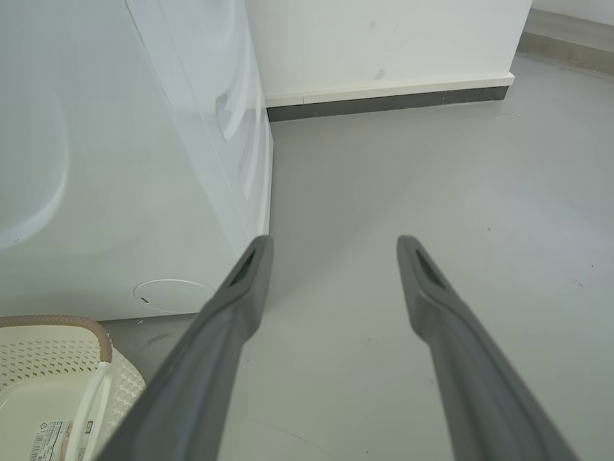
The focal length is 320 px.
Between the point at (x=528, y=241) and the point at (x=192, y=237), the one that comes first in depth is the point at (x=192, y=237).
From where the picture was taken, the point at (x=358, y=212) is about 0.675 meters away.
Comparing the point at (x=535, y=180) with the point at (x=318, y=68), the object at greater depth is the point at (x=318, y=68).
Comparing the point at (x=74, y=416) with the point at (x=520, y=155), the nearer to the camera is the point at (x=74, y=416).
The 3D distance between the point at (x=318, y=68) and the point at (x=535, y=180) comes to 0.599 meters.
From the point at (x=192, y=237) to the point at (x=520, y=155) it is 0.771 meters.
